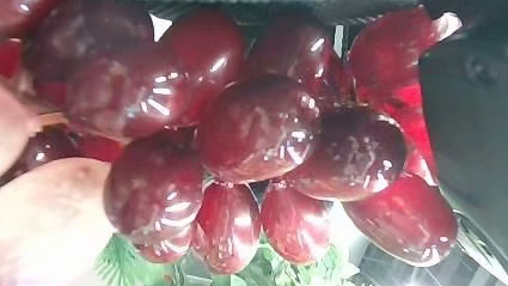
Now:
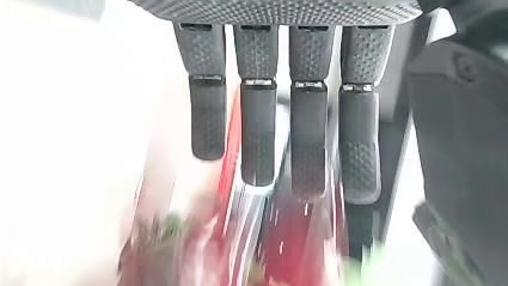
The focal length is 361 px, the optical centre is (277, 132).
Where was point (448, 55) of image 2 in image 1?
on the gripper
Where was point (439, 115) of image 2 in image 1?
on the gripper
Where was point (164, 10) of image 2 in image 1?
on the gripper
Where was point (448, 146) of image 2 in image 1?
on the gripper
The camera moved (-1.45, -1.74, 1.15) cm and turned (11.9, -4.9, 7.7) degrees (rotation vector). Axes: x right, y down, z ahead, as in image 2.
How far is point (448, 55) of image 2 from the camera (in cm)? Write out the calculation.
Match in image 1: it moves with the camera, so can't triangulate
Depth by eye ≈ 6.7 cm
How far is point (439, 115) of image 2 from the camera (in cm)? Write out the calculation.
Match in image 1: it moves with the camera, so can't triangulate
Depth by eye ≈ 7.6 cm
